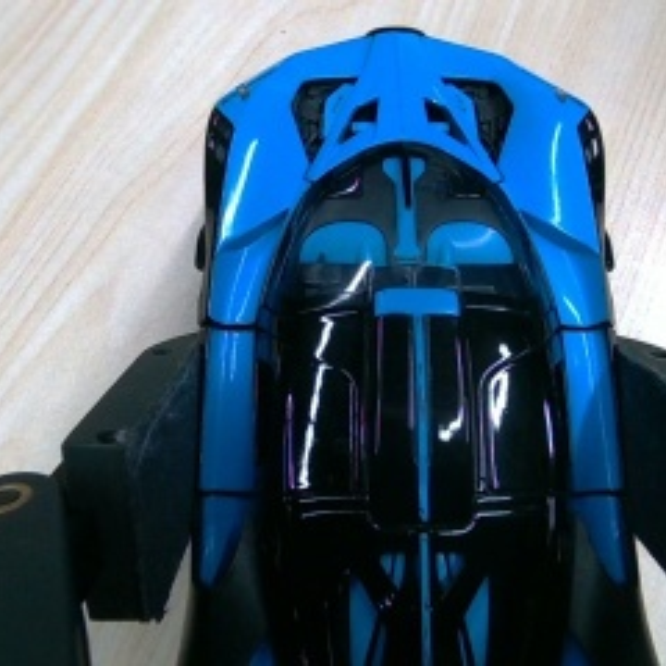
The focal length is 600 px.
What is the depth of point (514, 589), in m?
0.08
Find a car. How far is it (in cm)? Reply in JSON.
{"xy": [412, 478], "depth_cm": 7.5}
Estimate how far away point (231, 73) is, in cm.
15.9
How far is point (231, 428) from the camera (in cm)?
8.1
